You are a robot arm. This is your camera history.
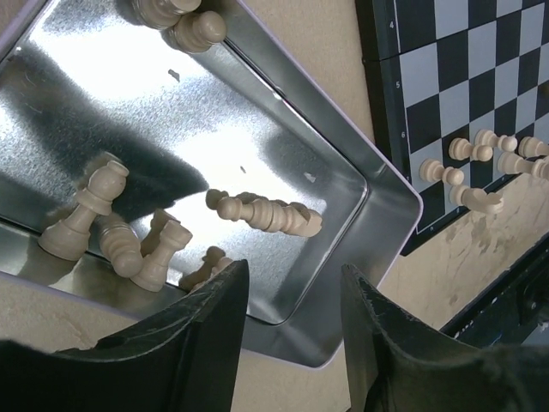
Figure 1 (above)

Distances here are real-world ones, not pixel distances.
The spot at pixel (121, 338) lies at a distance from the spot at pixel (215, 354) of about 2.3 cm.
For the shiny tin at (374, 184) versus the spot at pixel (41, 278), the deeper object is the shiny tin at (374, 184).
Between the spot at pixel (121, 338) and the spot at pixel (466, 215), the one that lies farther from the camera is the spot at pixel (466, 215).
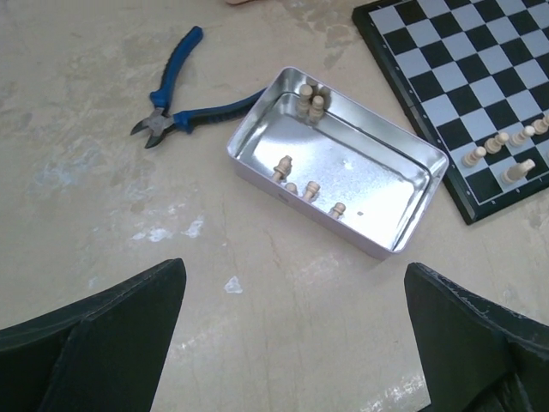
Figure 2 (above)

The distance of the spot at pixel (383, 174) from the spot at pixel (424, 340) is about 29.1 cm.
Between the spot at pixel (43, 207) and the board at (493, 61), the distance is 51.6 cm.
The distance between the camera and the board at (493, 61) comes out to 40.8 cm.
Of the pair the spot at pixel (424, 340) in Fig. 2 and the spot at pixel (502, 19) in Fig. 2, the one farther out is the spot at pixel (502, 19) in Fig. 2.
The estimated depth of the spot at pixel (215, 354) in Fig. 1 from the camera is 9.1 cm.
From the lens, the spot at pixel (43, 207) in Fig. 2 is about 39.3 cm away.
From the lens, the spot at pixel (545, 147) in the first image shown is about 28.9 cm away.
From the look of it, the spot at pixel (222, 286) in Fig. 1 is 11.1 cm from the camera.
